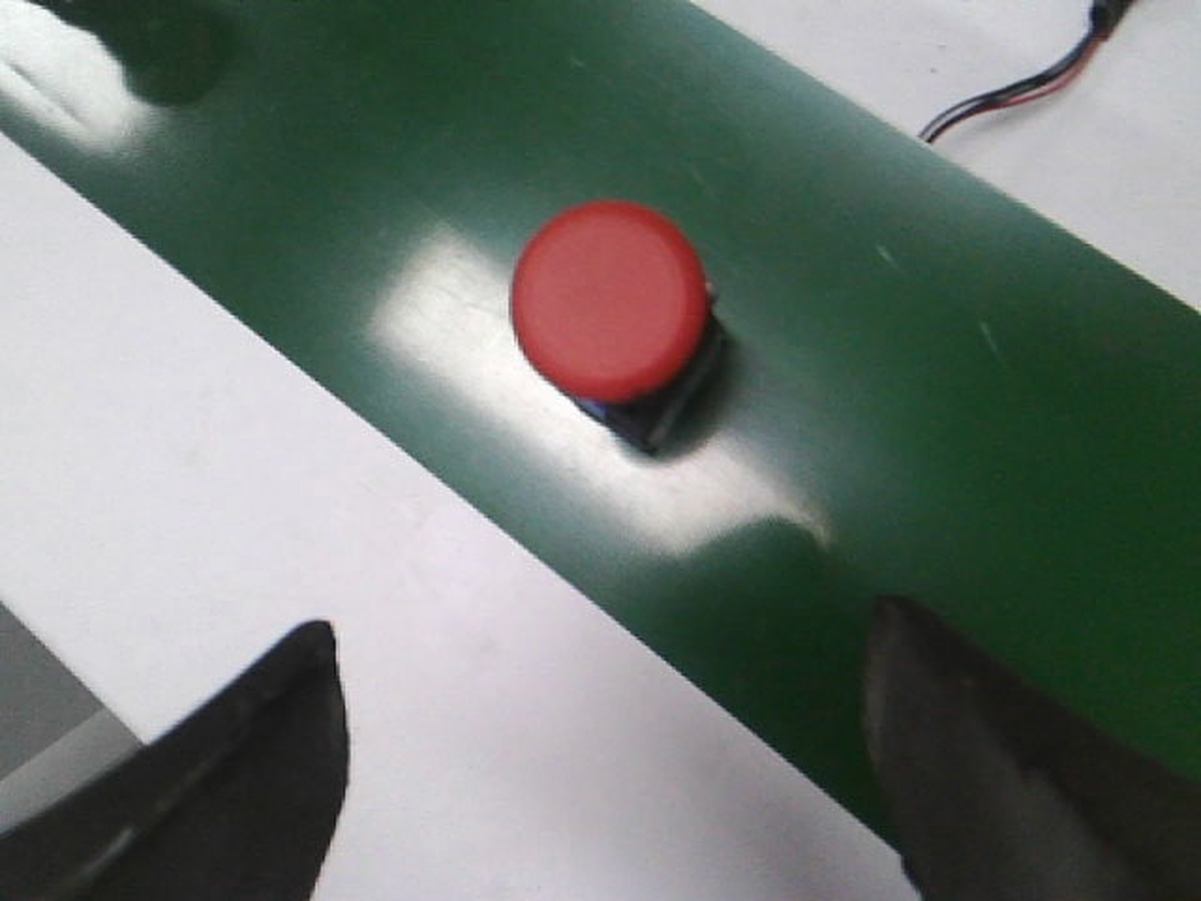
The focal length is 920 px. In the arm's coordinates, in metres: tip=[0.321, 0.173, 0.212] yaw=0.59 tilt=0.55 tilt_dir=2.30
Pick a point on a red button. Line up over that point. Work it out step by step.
Red button: pixel (610, 295)
Spot straight below the gripper: (657, 643)
Offset right in the image ≈ -0.003 m
Offset up in the image ≈ 0.061 m
Image right, in the arm's axes = (cos(yaw), sin(yaw)) = (cos(0.59), sin(0.59)) = (0.831, 0.556)
Image up, in the arm's axes = (-sin(yaw), cos(yaw)) = (-0.556, 0.831)
Move = offset right · image right + offset up · image up = -0.003 · (0.831, 0.556) + 0.061 · (-0.556, 0.831) = (-0.036, 0.049) m
Goal = tip + move = (0.321, 0.173) + (-0.036, 0.049) = (0.285, 0.222) m
Length of the move = √((-0.036)² + 0.049²) = 0.061 m
Lined up already (within 0.02 m)? 0.061 ≥ 0.02, so no
